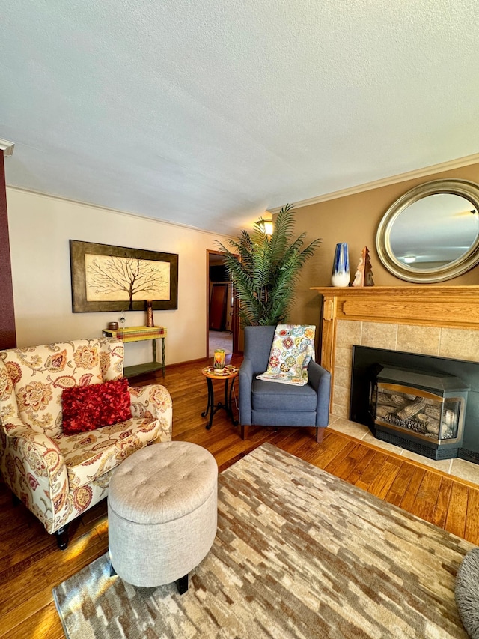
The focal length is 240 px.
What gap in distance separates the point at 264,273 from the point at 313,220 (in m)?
0.90

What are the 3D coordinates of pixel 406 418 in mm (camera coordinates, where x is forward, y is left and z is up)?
(2154, -1475, -871)

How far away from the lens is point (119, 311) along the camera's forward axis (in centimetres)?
362

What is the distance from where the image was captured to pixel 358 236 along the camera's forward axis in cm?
264

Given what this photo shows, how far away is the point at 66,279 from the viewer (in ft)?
10.3

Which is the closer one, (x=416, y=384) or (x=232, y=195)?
(x=416, y=384)

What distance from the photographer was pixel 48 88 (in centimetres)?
140

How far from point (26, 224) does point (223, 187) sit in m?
2.32

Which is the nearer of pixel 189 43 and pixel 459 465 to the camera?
pixel 189 43

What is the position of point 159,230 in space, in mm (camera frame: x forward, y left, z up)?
(3924, 1280, 1430)

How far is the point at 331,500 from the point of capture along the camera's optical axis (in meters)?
1.57

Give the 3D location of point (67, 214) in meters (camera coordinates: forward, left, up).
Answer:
(3.08, 2.16, 1.32)

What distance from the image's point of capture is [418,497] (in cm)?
163

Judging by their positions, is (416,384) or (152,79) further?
(416,384)

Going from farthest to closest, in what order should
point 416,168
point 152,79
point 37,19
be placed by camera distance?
point 416,168
point 152,79
point 37,19

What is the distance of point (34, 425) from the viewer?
1.45m

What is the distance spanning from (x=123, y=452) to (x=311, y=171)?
2.70 m

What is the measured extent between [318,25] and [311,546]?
8.05 ft

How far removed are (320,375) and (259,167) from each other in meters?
1.94

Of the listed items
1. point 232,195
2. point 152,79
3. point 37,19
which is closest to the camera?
point 37,19

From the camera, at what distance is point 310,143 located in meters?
1.86

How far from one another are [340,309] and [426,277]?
79cm

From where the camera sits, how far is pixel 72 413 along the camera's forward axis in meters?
1.54
